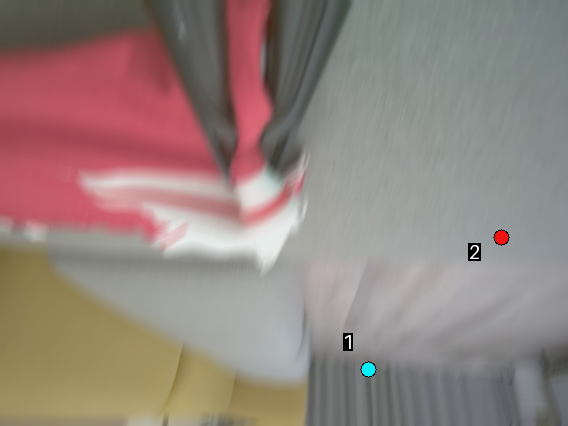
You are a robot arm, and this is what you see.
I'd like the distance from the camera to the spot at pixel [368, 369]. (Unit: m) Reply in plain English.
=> That's 3.25 m.
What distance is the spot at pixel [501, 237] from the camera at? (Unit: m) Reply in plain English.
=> I'd say 0.30 m.
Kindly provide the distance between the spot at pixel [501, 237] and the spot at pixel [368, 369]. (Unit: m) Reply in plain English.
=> Around 3.45 m, point to point.
